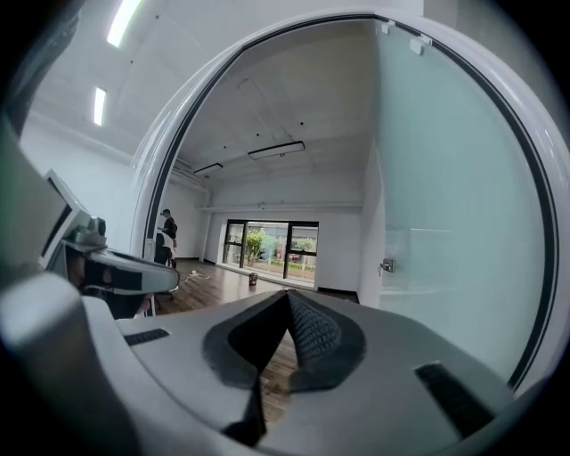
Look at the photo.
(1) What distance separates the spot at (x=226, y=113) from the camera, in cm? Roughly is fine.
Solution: 209 cm
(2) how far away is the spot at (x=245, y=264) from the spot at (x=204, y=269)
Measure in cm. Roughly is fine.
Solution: 139 cm
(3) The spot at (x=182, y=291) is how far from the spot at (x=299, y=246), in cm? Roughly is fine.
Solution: 301 cm
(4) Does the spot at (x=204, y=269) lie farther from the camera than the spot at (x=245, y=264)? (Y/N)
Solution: N
